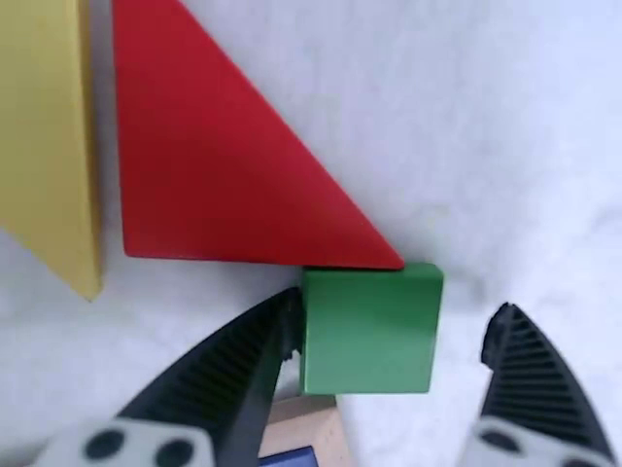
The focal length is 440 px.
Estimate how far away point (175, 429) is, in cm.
7.9
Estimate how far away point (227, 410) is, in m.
0.09
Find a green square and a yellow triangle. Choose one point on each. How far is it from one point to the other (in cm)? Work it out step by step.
Green square: pixel (370, 331), depth ≈ 11.7 cm
Yellow triangle: pixel (50, 136), depth ≈ 9.9 cm
Offset in the image plane ≈ 8.8 cm
Depth offset = 11.7 − 9.9 = 1.8 cm
Straight-line distance = √(offset in the image plane² + depth offset²) = √(8.8² + 1.8²) = 9.0 cm
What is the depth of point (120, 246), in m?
0.11
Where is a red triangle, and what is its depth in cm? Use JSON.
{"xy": [204, 165], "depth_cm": 10.6}
